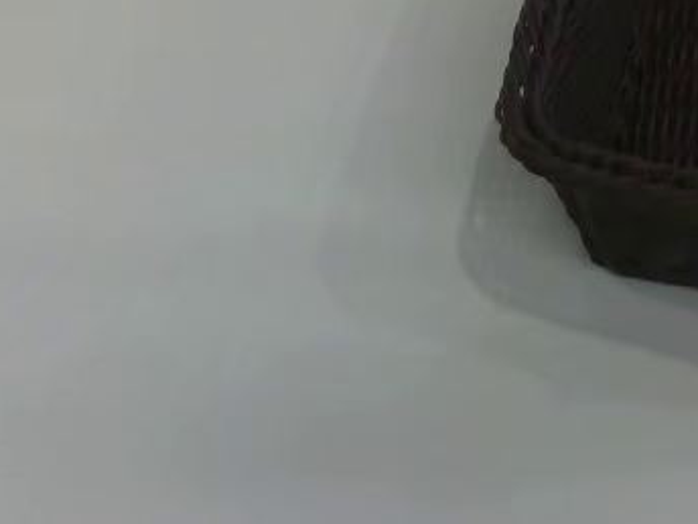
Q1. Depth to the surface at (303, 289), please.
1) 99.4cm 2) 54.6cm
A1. 2)

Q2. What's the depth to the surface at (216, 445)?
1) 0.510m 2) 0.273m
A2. 1)

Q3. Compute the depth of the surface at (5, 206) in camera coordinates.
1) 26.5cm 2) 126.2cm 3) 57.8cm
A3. 3)

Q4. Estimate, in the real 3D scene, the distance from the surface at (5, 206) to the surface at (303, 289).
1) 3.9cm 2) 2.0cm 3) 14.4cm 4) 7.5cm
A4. 3)

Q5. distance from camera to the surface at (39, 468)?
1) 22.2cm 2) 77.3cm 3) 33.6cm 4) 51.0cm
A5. 4)

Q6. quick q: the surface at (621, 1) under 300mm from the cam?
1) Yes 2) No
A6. 2)

